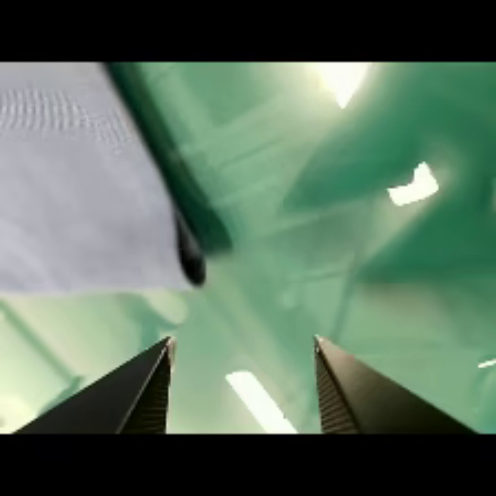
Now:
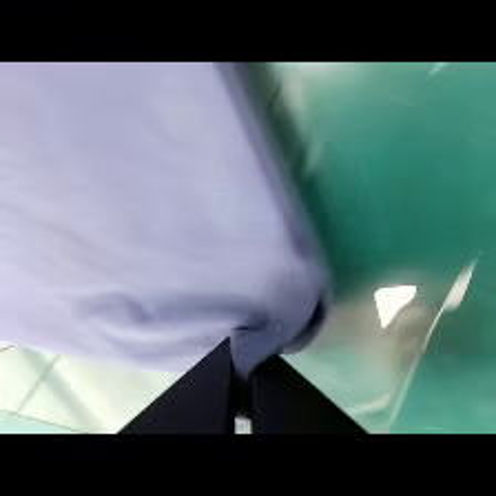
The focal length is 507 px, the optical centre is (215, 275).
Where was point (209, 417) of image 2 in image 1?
on the gripper
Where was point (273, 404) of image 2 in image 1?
on the gripper
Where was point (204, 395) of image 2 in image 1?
on the gripper
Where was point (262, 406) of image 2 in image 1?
on the gripper
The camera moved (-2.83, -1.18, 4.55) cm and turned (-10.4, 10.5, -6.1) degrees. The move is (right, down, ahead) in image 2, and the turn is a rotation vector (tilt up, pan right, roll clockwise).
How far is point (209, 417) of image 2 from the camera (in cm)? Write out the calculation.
In image 1: it moves with the camera, so can't triangulate
Estimated depth ≈ 11.2 cm
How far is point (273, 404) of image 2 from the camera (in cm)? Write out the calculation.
In image 1: it moves with the camera, so can't triangulate
Estimated depth ≈ 11.6 cm
